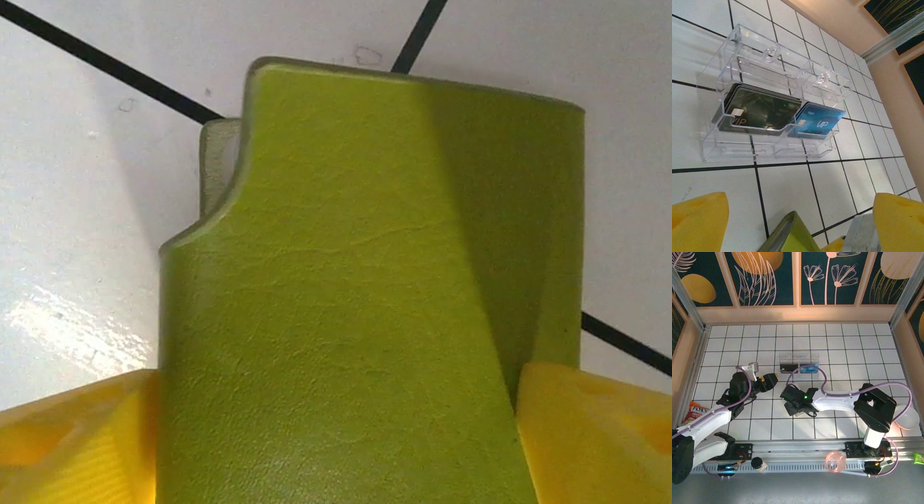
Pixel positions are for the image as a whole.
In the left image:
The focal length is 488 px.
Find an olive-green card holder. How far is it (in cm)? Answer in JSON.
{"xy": [369, 308], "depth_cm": 8.9}
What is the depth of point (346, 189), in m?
0.09
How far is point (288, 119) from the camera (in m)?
0.09
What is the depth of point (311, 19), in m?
0.11
